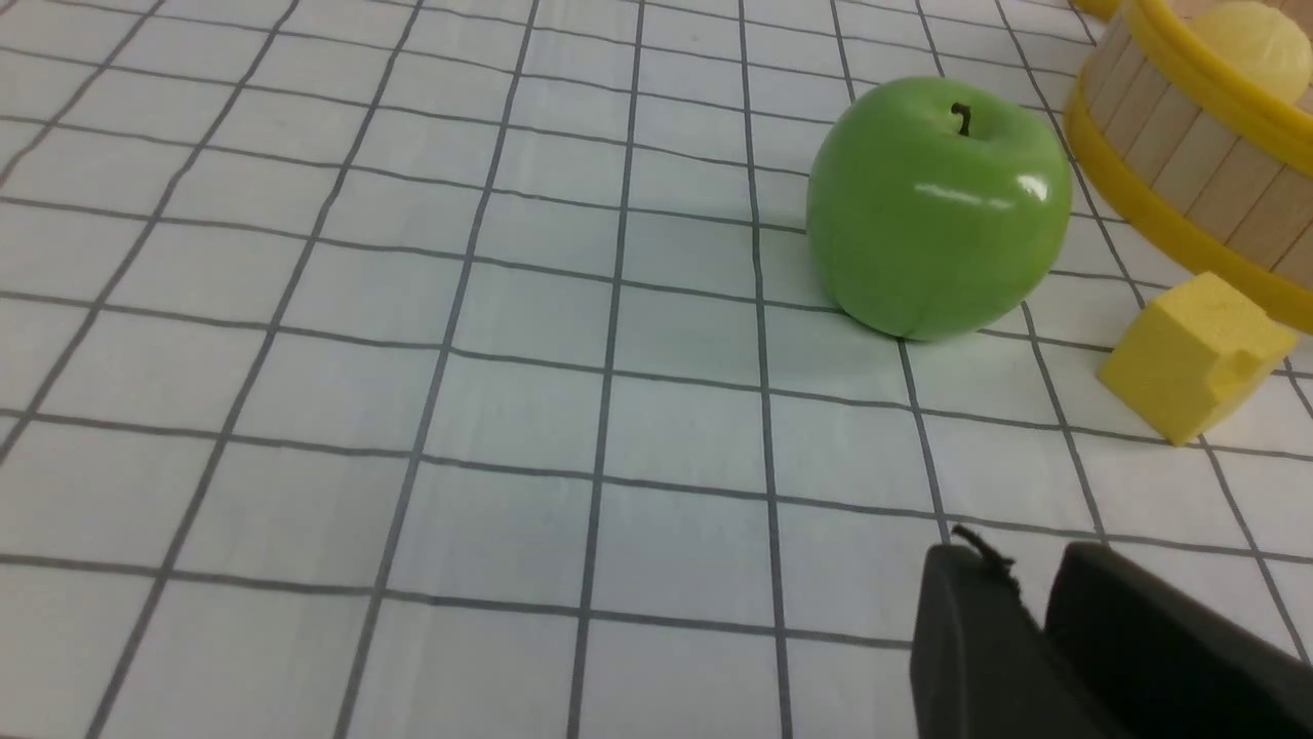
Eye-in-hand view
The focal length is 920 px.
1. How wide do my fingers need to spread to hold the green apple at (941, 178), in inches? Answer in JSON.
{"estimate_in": 3.0}
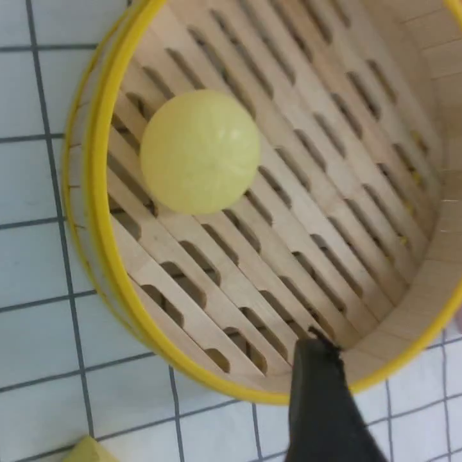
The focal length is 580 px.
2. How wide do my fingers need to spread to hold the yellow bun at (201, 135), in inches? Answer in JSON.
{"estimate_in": 2.3}
